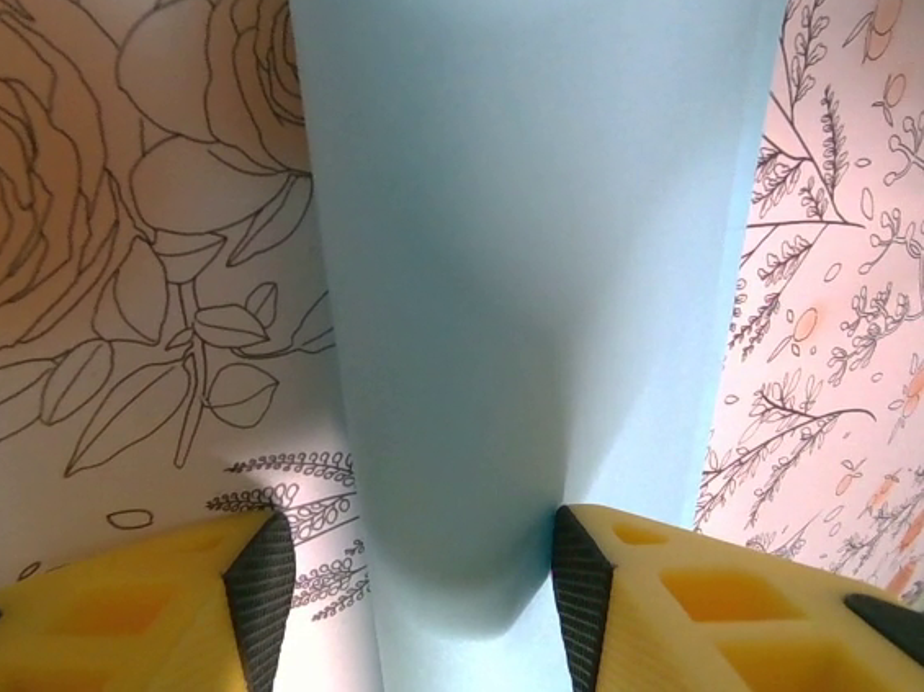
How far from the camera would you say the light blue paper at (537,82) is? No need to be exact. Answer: 79 millimeters
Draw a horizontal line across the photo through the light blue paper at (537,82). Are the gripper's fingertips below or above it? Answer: Below
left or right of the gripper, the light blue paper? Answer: Right
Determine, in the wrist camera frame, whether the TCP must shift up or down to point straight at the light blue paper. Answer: Up
